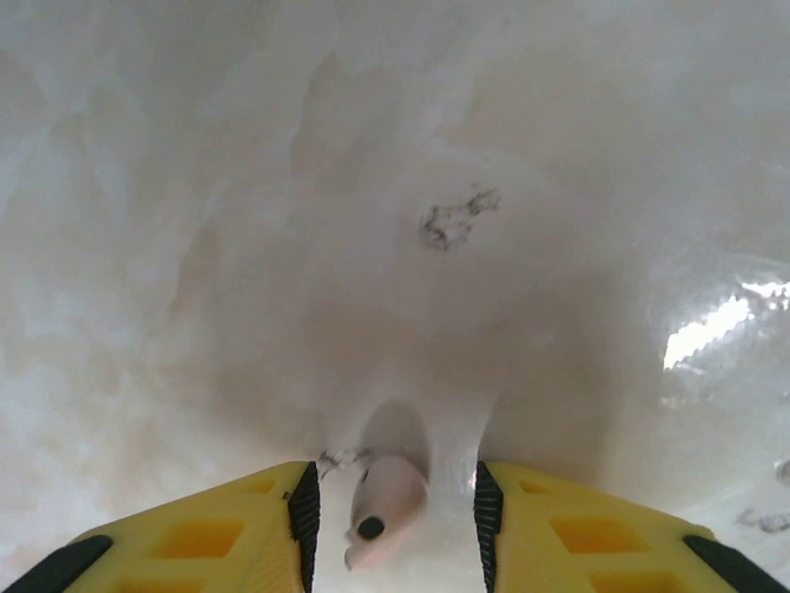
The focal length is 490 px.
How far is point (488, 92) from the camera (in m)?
0.07
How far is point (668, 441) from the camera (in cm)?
8.1
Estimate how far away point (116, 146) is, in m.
0.09
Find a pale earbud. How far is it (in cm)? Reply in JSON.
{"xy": [390, 494], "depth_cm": 8.6}
